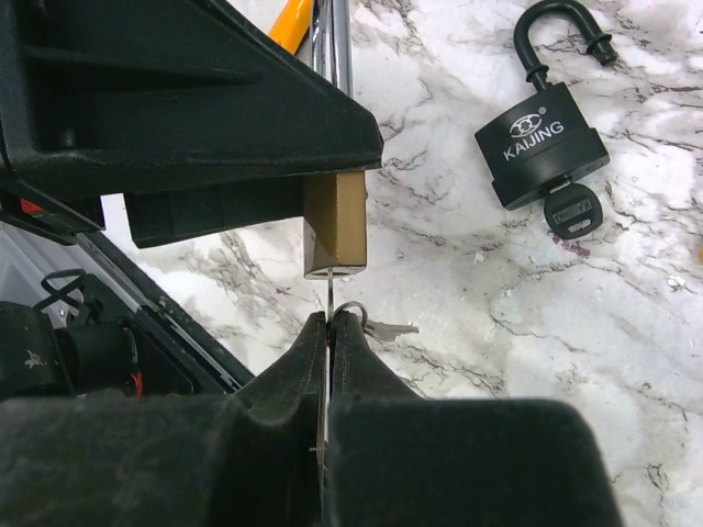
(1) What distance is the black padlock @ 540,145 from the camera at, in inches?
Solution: 8.8 in.
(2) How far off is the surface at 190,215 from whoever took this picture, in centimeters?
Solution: 16.2 cm.
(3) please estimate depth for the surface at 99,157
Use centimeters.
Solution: 8.4 cm.
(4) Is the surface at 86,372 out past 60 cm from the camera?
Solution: No.
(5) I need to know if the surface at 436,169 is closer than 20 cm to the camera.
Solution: No.
